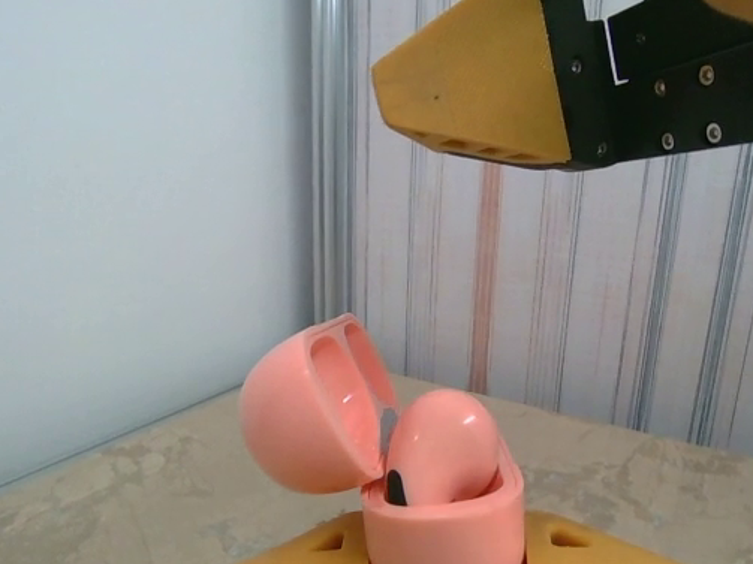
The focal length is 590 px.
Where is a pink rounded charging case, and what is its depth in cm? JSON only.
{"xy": [446, 563], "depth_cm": 6.7}
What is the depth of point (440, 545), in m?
0.067
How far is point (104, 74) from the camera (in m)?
0.610
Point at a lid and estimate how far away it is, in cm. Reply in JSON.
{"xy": [318, 398], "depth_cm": 7.2}
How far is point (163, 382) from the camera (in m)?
0.746
